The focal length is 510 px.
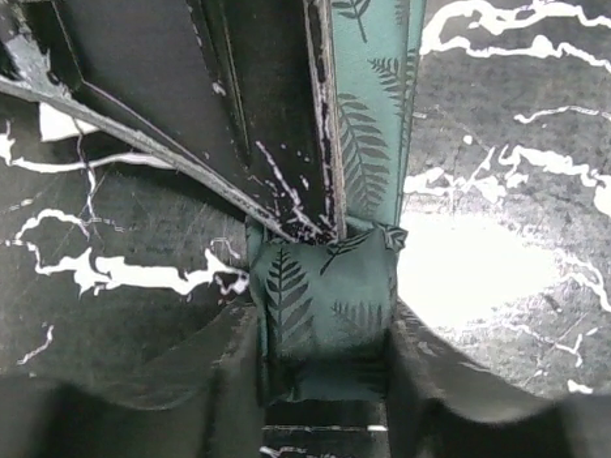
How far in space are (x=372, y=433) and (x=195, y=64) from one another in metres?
0.11

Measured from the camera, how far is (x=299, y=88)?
0.343 ft

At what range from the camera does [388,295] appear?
126mm

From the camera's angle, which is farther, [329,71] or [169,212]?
[169,212]

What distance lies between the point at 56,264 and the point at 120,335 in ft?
0.09

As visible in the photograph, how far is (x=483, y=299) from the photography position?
158 mm

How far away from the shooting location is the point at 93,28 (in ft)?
0.34

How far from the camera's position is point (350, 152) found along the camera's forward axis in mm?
144

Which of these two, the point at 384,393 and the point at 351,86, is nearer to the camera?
the point at 384,393

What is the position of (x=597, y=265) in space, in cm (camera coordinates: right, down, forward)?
(9.6, 1.2, 16.1)

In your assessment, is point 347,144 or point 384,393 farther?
point 347,144

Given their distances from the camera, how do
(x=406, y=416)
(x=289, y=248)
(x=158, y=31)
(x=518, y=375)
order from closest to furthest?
1. (x=406, y=416)
2. (x=158, y=31)
3. (x=289, y=248)
4. (x=518, y=375)

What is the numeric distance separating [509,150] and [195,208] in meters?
0.10

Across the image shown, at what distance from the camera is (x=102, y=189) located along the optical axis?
0.515ft

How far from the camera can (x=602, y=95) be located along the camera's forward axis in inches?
6.64

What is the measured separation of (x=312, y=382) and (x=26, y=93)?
9.0 centimetres

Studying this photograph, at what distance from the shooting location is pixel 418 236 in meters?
0.16

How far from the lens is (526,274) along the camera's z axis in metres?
0.16

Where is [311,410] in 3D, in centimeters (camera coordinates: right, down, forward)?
(0.2, 5.4, 15.1)

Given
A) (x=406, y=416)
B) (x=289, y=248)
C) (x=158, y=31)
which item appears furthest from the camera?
(x=289, y=248)

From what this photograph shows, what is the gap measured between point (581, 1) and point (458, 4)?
4.5 cm

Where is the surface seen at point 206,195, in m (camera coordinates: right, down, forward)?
(-0.030, -0.010, 0.158)
